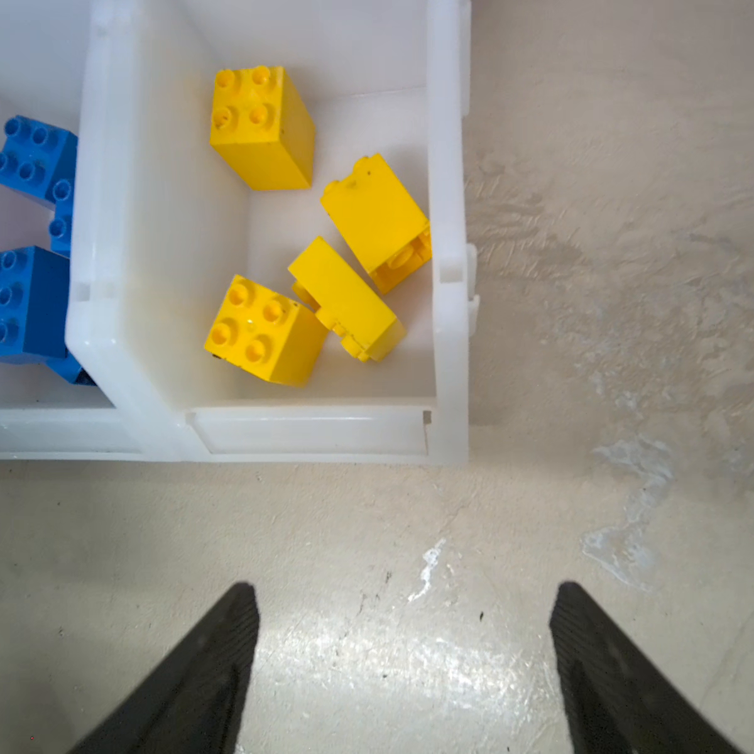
The horizontal direction the yellow lego near (263,129) must move in the image to reach the blue lego near (32,163) is left.
Moving the yellow brick near (381,221) over to the blue lego near (32,163) requires a horizontal shift in the frame to the left.
